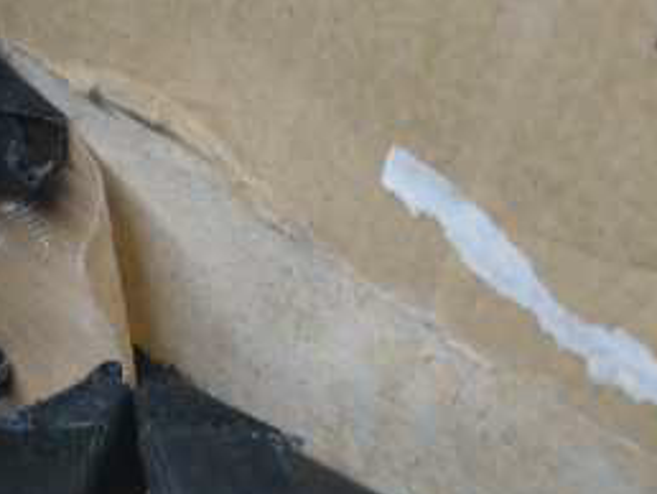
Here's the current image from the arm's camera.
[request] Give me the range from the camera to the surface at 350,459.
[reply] 14.3 centimetres
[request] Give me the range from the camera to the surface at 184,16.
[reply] 15.2 centimetres
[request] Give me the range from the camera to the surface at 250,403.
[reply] 15.2 centimetres
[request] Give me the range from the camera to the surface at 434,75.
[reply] 13.2 centimetres
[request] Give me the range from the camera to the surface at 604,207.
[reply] 12.2 centimetres
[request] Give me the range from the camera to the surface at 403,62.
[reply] 13.4 centimetres
